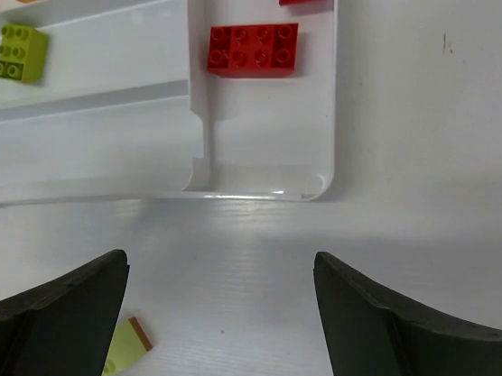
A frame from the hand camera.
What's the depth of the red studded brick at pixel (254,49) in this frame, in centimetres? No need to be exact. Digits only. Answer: 25
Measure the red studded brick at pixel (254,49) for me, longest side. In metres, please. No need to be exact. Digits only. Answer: 0.06
